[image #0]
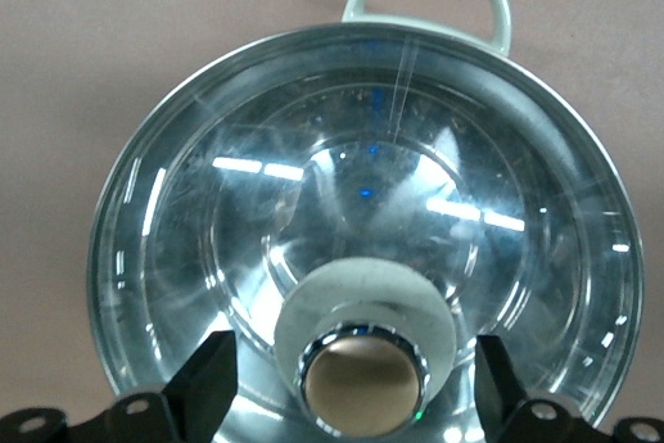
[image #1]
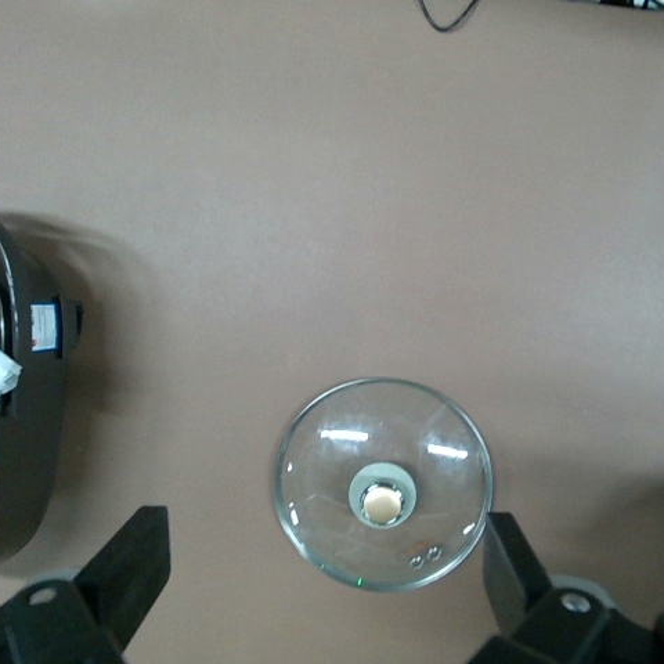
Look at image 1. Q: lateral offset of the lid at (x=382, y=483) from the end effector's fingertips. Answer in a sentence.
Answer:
The side-to-side move that centers the gripper on the lid at (x=382, y=483) is 31 mm right.
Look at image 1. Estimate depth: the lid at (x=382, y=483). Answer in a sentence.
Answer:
The photo places the lid at (x=382, y=483) at a depth of 544 mm.
